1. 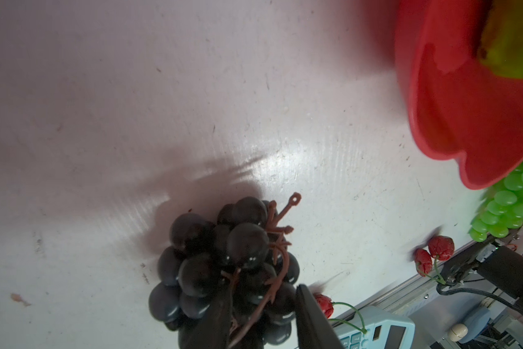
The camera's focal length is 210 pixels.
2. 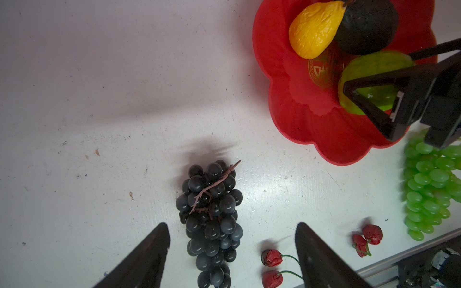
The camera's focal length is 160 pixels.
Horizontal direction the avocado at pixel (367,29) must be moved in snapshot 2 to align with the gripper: left.
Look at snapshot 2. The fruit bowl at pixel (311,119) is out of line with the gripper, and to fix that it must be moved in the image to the left.
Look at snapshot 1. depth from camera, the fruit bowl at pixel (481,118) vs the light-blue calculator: closer
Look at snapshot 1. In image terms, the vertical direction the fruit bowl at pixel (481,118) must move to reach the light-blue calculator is down.
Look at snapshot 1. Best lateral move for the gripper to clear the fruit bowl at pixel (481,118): left.
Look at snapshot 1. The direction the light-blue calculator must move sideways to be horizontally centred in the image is left.
